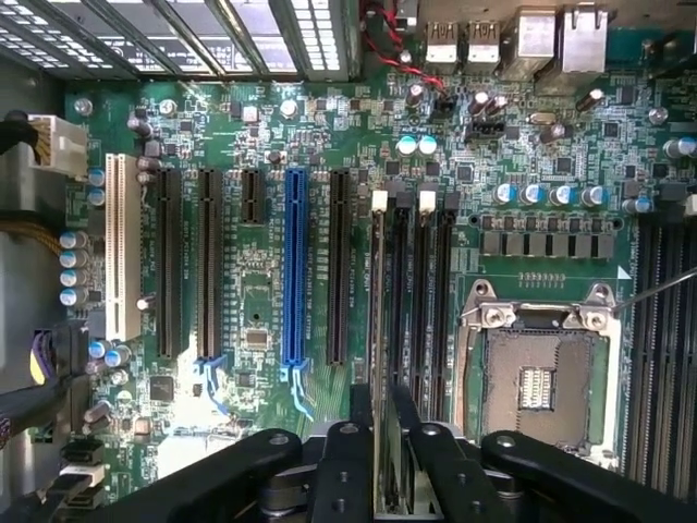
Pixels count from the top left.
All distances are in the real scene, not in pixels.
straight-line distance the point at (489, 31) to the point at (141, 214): 17.8 cm
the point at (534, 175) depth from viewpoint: 19.9 cm
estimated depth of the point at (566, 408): 20.3 cm
